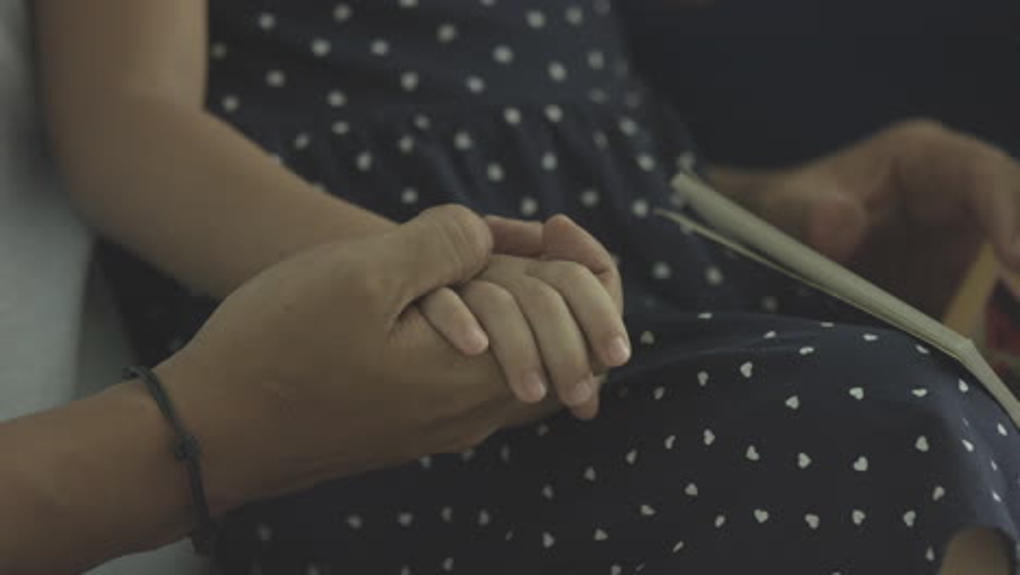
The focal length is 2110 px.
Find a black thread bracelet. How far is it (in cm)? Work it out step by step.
Position in the image: (186, 456)
Opposite edges: (149, 369), (212, 554)
Size in pixels = √((212 − 149)² + (554 − 369)²) = 195 px
True size ≈ 6.6 cm
Distance = focal length × true size ÷ size in pixels = 2110 × 6.6 ÷ 195 = 71.4 cm
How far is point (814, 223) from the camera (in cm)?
94.5
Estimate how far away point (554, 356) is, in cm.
71.0
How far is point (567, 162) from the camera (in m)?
0.92
